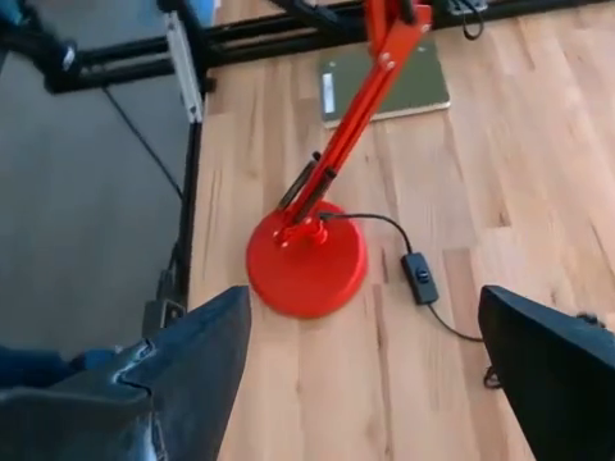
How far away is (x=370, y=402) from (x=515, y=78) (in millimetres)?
476

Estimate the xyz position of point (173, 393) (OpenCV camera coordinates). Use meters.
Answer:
(-0.021, 0.026, 0.067)

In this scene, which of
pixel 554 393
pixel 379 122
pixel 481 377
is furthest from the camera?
pixel 379 122

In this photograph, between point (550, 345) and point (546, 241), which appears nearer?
point (550, 345)

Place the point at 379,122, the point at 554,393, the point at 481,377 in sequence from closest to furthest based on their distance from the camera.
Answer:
the point at 554,393 → the point at 481,377 → the point at 379,122

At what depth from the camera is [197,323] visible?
0.270ft

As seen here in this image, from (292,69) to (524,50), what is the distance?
0.34 m

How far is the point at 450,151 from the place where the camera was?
0.54 m

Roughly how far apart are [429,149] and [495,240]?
0.490 ft

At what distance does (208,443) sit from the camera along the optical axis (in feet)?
0.26

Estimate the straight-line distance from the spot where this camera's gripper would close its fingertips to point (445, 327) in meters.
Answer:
0.39

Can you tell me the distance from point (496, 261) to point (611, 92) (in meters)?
0.29

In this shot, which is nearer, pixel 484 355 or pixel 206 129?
pixel 484 355

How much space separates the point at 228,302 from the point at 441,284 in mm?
422

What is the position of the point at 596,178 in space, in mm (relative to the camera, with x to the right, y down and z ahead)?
(355, -64, 488)

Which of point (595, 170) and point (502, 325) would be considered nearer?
point (502, 325)

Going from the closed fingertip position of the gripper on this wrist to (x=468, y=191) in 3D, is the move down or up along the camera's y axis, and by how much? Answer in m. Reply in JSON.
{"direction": "up", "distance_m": 0.068}

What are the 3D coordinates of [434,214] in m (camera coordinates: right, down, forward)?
(0.160, -0.020, 0.511)

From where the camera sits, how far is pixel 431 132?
55.9 centimetres

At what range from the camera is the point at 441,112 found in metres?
0.57

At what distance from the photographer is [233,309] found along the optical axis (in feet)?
0.30

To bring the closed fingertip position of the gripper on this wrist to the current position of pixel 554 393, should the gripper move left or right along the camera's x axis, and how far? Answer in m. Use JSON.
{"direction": "right", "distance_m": 0.029}

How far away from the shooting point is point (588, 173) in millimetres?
492

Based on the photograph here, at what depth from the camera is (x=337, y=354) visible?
46.8 centimetres

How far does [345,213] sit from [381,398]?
0.736 feet

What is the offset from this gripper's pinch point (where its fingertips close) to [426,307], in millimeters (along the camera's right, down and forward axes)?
(120, 70, 360)

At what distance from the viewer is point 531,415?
3.20 inches
